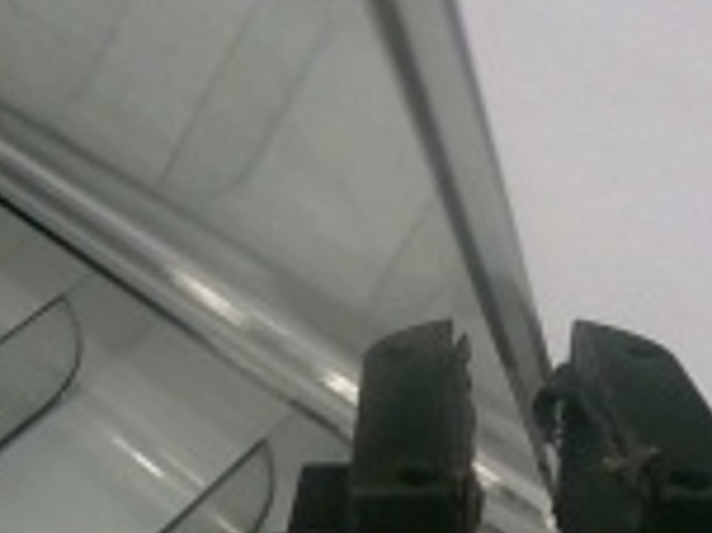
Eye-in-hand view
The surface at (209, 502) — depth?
0.204 meters

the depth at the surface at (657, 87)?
0.295 meters

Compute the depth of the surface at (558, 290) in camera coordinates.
0.242 meters

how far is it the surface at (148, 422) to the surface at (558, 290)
0.099 meters

